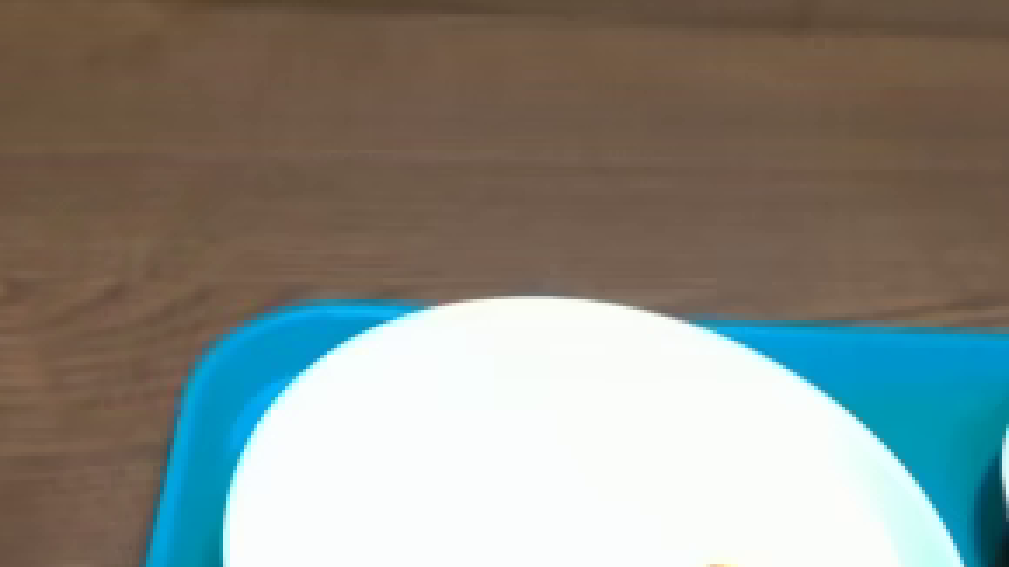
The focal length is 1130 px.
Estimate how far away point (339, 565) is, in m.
0.285
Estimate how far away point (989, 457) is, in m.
0.349
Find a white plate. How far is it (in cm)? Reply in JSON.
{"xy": [565, 513], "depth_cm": 31.0}
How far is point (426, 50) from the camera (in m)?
0.579
